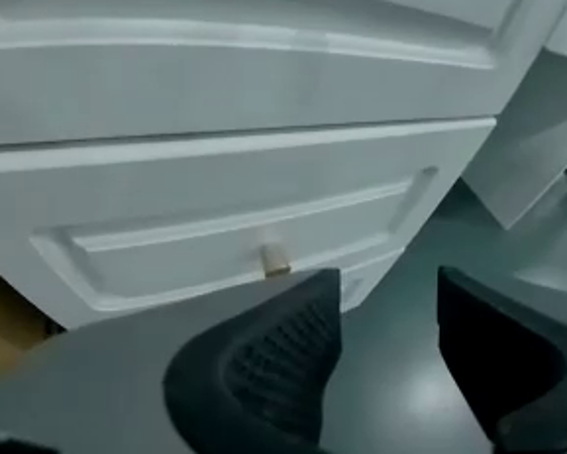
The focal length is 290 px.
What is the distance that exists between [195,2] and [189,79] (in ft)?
0.097

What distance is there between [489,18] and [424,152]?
0.107m

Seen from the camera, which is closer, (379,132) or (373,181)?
(379,132)

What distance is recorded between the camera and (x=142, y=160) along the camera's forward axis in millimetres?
134

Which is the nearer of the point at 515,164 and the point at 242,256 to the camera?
the point at 242,256

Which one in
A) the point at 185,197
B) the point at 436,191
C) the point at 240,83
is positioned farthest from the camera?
the point at 436,191

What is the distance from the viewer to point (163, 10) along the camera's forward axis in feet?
0.289

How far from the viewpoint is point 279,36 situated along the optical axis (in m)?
0.103

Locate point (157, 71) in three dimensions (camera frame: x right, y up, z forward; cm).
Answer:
(-5.0, 5.4, 10.5)

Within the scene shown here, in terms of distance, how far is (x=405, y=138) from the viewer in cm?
17.4

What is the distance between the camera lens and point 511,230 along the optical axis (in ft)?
2.737

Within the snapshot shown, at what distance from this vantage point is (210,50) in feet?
0.333

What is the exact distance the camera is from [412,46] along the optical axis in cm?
11.9

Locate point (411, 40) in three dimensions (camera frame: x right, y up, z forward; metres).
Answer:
(0.059, 0.090, 0.116)

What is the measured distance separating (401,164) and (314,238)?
0.093 metres

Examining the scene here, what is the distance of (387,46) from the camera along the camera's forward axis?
0.379 ft

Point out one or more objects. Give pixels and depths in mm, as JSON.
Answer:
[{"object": "small knob", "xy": [277, 262], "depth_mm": 249}]

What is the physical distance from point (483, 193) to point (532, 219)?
262 mm
